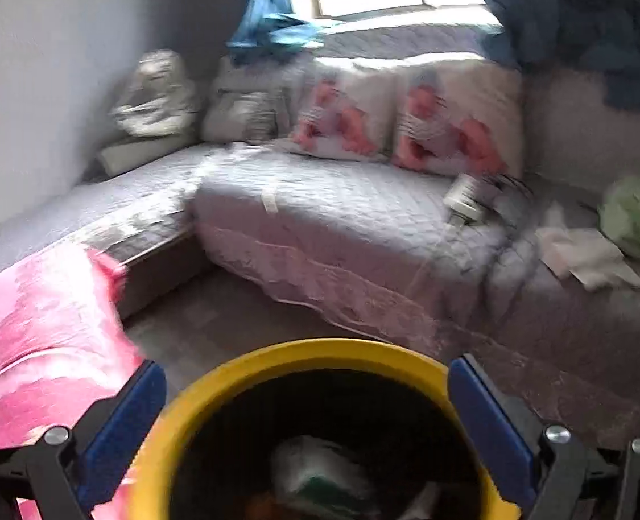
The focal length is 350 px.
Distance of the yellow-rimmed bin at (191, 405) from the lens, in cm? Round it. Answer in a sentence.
Along the camera's viewing axis, the yellow-rimmed bin at (191, 405) is 25 cm out.
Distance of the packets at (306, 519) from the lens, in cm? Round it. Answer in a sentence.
Along the camera's viewing axis, the packets at (306, 519) is 26 cm out.
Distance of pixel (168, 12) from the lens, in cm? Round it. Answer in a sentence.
Along the camera's viewing axis, pixel (168, 12) is 159 cm out.
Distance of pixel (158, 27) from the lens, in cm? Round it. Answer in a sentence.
Along the camera's viewing axis, pixel (158, 27) is 159 cm out.
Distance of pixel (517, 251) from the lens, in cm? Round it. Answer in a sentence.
Along the camera's viewing axis, pixel (517, 251) is 53 cm out.
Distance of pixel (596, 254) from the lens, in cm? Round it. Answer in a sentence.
Along the camera's viewing axis, pixel (596, 254) is 44 cm out.
